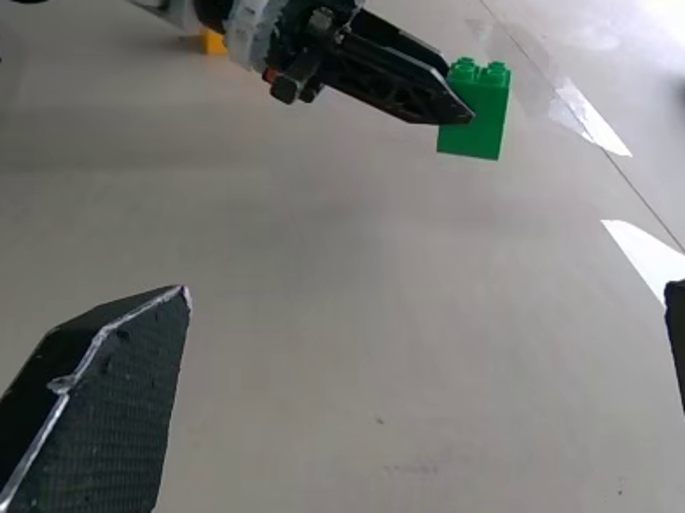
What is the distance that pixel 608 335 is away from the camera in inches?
12.07

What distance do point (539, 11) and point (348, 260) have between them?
39.2 cm

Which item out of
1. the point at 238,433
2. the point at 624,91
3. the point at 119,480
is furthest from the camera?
the point at 624,91

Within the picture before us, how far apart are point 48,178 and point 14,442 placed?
0.995ft

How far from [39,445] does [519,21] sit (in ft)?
1.901

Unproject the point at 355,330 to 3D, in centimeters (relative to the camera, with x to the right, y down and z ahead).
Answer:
(0.6, 3.1, 29.3)

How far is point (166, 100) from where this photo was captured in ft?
1.316

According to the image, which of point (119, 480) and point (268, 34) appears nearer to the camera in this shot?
point (119, 480)

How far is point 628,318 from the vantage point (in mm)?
317

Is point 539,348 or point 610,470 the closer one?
point 610,470

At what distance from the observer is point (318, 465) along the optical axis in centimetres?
24.5

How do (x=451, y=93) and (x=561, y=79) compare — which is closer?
(x=451, y=93)

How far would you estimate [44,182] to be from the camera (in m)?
0.338

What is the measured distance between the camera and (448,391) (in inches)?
10.80

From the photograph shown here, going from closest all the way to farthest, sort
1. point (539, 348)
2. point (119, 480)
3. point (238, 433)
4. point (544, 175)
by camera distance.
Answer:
point (119, 480), point (238, 433), point (539, 348), point (544, 175)

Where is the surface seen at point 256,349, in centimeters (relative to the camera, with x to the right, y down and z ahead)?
(-3.4, 3.7, 27.9)

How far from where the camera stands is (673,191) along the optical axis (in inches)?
16.04

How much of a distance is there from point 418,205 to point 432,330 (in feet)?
0.277

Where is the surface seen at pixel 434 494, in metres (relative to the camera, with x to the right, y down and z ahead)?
(0.032, 0.083, 0.242)

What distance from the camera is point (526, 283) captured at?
326 mm

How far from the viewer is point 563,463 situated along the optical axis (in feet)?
0.838

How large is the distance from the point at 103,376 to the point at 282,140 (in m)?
0.319

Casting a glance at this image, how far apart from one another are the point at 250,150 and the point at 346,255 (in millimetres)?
91
